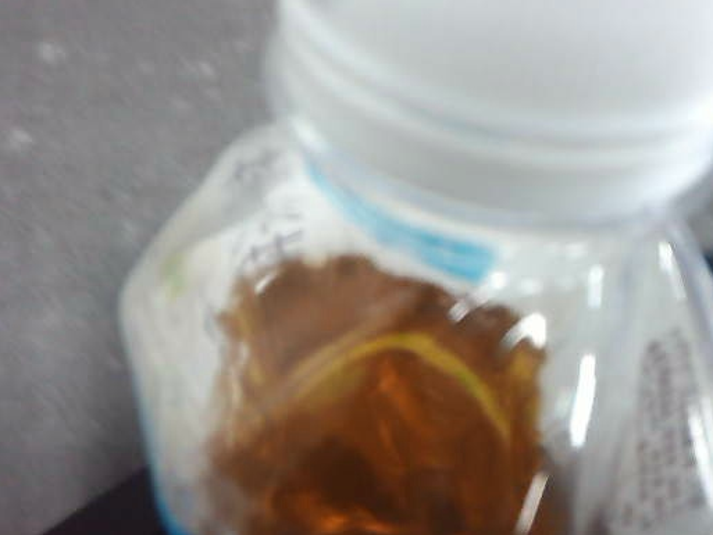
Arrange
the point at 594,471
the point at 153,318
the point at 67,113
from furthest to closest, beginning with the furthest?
the point at 67,113, the point at 153,318, the point at 594,471

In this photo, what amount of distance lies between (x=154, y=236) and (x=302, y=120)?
120 mm

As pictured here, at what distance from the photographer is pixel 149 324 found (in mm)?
262

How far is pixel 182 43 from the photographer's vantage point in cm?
38.1

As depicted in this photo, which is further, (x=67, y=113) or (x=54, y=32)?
(x=54, y=32)

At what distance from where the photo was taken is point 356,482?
187 millimetres

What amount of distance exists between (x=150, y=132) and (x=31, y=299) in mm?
109

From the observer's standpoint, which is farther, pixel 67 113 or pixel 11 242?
pixel 67 113

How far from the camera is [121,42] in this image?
37.5 centimetres

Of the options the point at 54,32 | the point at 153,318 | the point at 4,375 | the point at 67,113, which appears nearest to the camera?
the point at 4,375

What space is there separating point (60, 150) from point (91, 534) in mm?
277

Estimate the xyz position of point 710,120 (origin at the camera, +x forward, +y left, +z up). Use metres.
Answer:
(0.400, -0.231, 0.096)

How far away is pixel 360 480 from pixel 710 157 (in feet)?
1.019

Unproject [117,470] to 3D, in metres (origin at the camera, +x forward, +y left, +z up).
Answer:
(0.223, 0.081, -0.069)

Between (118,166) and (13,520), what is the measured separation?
165 mm

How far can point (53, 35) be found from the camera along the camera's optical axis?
1.217ft

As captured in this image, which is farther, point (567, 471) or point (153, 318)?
point (153, 318)

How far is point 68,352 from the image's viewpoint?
248mm

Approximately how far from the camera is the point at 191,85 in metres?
0.358

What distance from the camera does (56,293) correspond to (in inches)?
10.38

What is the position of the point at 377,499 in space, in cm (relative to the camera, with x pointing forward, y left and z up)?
(18.2, -0.6, -6.6)

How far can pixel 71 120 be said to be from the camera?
328 mm

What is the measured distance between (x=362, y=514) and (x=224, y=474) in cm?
9.1
